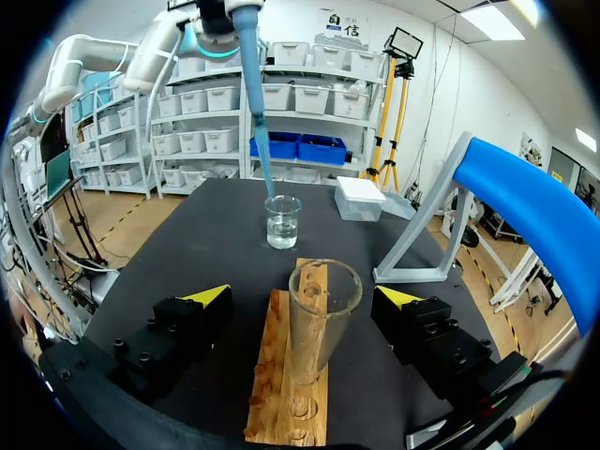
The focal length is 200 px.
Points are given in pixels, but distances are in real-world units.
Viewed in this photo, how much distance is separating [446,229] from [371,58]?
6.242 feet

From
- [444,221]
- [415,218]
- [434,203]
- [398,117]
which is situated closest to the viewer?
[434,203]

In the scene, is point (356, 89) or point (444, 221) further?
point (444, 221)

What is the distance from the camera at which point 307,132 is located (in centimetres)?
208.7

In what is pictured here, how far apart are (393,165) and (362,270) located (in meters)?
1.747

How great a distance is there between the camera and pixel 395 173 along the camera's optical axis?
6.005 feet

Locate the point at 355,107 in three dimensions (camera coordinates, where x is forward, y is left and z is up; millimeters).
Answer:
(1405, -424, 918)

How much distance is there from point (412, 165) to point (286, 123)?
1632 mm

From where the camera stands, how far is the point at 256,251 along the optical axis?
0.358 m

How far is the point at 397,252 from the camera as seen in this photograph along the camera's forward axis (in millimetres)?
283

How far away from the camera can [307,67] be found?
4.153 ft

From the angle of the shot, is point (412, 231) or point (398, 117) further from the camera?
point (398, 117)

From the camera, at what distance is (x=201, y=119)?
1886 mm

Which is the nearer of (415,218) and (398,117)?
(415,218)

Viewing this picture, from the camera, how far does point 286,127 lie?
81.29 inches

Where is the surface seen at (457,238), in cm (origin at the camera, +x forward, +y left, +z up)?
(26.1, -25.8, -3.3)

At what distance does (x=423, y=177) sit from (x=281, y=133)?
1.891 meters

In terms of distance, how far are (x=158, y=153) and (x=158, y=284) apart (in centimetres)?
215.3

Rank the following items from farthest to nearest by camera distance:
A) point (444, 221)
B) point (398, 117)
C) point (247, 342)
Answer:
point (444, 221) > point (398, 117) > point (247, 342)

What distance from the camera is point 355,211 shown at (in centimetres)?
46.4

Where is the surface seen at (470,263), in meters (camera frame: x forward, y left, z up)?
(1.458, -1.702, -0.461)

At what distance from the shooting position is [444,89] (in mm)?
1609

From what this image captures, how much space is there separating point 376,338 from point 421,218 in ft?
0.591
